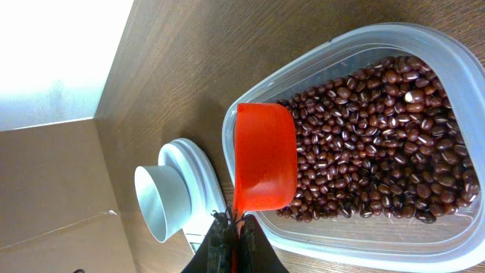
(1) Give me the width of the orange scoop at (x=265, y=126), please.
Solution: 0.027 meters
